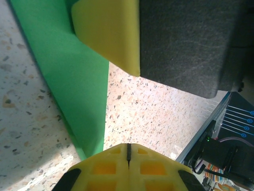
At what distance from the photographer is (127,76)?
0.116 m

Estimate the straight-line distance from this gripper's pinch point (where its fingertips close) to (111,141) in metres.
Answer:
0.036

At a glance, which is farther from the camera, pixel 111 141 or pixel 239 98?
pixel 239 98

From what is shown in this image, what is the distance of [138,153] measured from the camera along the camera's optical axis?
7.8cm

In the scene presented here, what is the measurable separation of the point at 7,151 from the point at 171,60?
81 millimetres

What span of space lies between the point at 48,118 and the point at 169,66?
0.214 feet

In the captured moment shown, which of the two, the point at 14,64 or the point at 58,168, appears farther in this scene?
the point at 58,168

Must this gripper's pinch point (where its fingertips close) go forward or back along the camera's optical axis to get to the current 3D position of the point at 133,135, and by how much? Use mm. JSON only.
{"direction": "forward", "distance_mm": 56}

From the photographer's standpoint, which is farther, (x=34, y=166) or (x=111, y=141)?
(x=111, y=141)

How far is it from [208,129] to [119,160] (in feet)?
1.428

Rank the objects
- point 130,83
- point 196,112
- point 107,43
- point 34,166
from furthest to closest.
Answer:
point 196,112, point 130,83, point 34,166, point 107,43

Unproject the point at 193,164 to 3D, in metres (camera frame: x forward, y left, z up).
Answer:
(0.383, -0.167, -0.172)

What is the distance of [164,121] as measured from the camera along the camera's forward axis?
194 mm

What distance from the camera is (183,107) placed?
0.758 ft

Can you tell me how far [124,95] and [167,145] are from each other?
0.490 ft

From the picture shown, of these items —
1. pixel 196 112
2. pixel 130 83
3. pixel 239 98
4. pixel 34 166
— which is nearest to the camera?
pixel 34 166

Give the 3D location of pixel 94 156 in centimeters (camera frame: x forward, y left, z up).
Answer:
(7.3, 1.5, -2.9)

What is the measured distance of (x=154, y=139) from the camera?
190mm

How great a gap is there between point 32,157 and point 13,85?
4.0cm

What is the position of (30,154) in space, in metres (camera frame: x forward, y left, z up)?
(0.078, 0.049, -0.030)

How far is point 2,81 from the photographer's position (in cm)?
6.1

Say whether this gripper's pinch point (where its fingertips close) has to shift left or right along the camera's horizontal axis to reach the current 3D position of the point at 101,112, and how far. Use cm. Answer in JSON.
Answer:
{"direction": "left", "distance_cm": 1.9}

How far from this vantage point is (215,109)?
1.494ft

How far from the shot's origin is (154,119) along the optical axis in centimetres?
17.2

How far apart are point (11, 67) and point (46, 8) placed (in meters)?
0.028

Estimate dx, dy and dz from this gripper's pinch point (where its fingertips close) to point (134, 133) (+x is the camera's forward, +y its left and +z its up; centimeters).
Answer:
(5.6, -0.6, -0.3)

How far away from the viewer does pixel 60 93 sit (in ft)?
0.261
